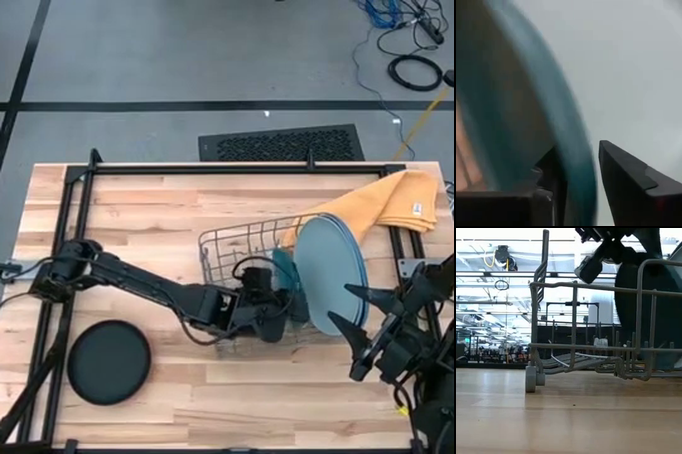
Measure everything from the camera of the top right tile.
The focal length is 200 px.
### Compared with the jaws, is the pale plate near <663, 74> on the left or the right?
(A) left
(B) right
(B)

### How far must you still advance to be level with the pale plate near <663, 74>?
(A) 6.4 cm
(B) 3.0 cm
(A)

